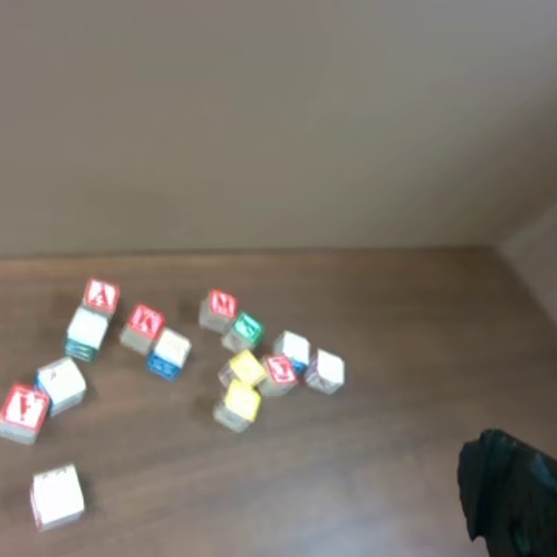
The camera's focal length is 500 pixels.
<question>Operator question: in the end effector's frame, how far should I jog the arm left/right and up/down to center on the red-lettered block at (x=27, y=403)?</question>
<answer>left: 162 mm and down: 187 mm</answer>
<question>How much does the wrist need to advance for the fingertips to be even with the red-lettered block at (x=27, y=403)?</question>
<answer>239 mm</answer>
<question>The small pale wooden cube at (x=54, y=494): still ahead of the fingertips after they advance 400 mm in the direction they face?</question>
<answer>no</answer>
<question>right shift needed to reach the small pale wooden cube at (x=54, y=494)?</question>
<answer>no</answer>
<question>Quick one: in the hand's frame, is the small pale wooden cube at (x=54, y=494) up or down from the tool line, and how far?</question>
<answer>down: 226 mm</answer>
